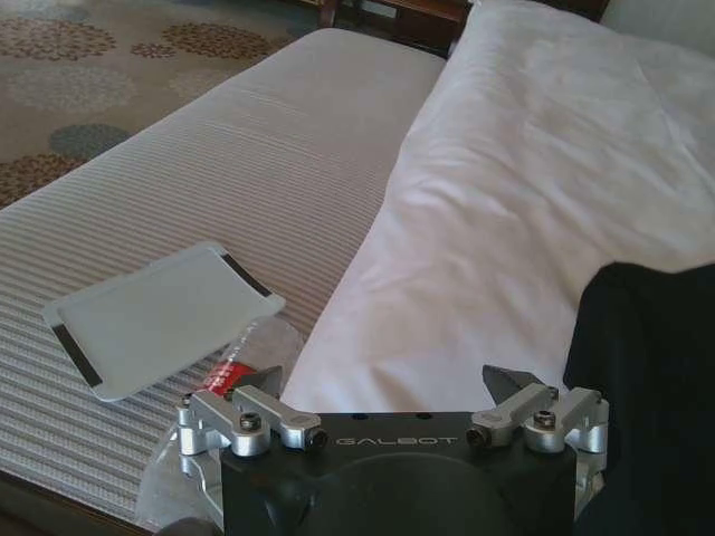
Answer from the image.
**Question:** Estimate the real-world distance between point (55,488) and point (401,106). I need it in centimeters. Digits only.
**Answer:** 91.9

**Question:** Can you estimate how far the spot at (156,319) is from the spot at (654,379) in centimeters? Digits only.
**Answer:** 42.2

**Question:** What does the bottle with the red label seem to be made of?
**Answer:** Clear plastic

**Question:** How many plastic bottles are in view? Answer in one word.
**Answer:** One

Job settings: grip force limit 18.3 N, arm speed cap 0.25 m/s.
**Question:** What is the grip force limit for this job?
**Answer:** 18.3 N

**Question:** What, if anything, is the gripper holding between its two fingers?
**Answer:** The gripper isn't holding anything between its fingers.

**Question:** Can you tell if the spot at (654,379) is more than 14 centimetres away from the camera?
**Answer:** yes

